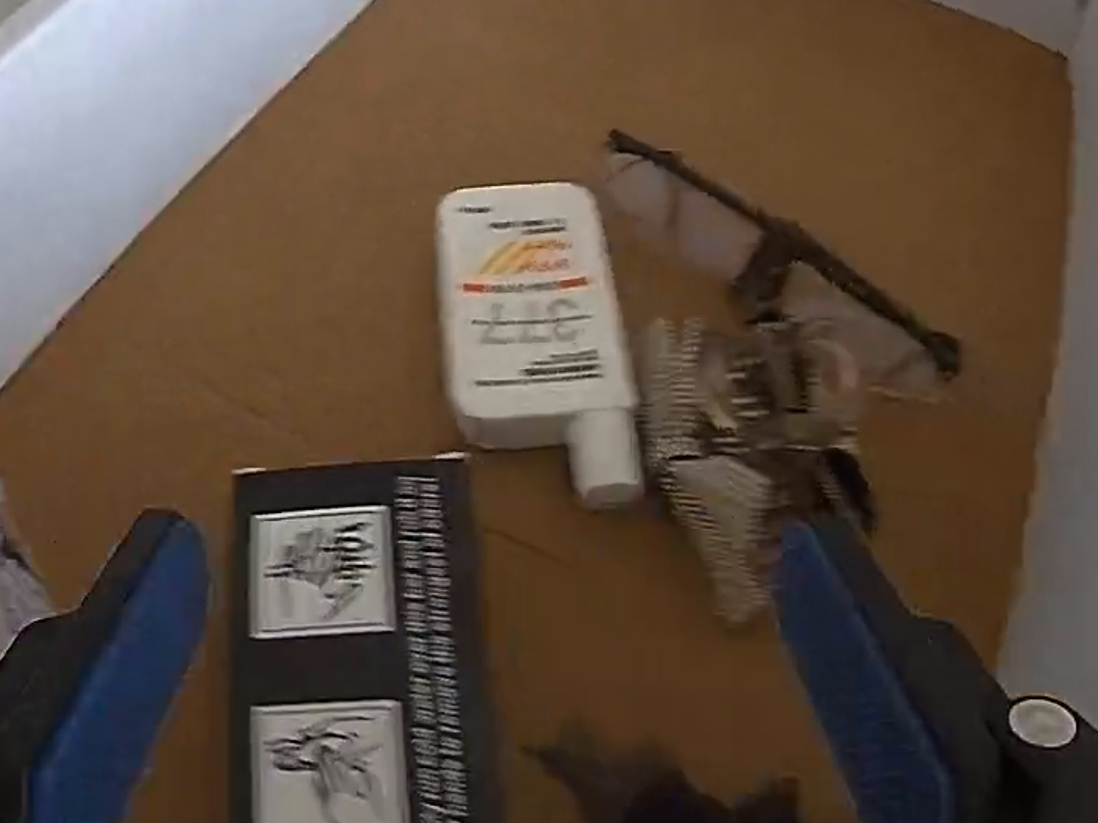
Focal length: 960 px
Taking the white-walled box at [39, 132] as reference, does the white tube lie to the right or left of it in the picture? right
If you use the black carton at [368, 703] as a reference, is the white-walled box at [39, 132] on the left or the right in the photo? left
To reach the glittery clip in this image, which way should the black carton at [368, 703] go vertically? up
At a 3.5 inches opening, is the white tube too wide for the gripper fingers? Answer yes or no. no
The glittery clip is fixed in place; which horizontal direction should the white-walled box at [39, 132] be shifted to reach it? right
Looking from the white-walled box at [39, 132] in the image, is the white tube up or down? down
